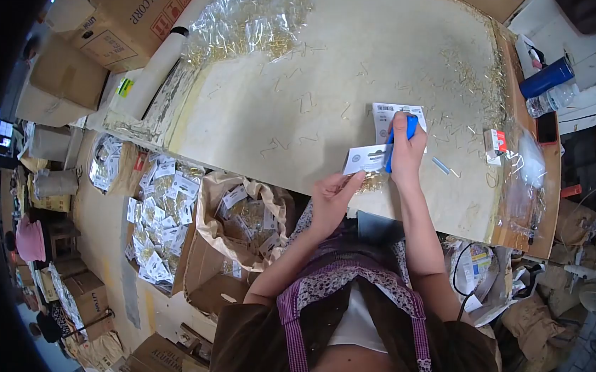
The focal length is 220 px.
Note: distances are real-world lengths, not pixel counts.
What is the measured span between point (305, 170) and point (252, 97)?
195mm

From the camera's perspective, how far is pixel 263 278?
37.0 centimetres

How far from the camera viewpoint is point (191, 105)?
17.77 inches

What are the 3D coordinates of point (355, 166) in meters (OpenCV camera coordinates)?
(0.083, -0.028, 0.305)

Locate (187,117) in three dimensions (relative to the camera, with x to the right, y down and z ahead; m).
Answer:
(-0.267, -0.158, 0.450)

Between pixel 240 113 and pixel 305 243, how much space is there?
292mm

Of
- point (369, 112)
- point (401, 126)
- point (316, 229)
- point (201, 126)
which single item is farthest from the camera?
point (201, 126)

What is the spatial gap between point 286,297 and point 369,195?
232 millimetres

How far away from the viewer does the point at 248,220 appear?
77.9cm

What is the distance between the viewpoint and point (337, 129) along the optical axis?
405mm

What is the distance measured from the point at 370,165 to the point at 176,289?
87.4 centimetres

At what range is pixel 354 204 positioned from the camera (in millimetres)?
398

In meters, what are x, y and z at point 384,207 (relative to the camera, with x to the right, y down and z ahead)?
(0.162, 0.042, 0.384)

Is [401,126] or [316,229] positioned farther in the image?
[316,229]

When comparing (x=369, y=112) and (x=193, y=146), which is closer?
(x=369, y=112)

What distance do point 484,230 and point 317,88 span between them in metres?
0.49

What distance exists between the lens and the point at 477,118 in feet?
1.19

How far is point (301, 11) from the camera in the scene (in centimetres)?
39.0

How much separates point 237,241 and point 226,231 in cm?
7.5

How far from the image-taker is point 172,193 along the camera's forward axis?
695mm

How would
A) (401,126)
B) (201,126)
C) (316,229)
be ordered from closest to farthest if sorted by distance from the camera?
(401,126), (316,229), (201,126)

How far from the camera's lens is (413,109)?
355 millimetres

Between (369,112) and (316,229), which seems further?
(369,112)
